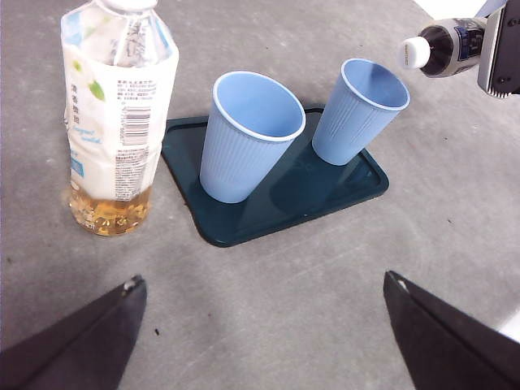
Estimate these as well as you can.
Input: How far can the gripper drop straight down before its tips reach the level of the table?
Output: ~193 millimeters
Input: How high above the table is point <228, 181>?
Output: ~39 millimeters
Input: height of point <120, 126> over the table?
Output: ~130 millimeters
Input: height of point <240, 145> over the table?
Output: ~93 millimeters
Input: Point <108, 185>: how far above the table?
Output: ~72 millimeters
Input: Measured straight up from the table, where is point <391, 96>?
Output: ~96 millimeters
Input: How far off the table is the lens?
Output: ~301 millimeters
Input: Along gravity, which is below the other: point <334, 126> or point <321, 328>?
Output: point <321, 328>
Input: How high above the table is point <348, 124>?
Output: ~71 millimeters
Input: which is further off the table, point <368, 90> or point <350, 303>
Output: point <368, 90>
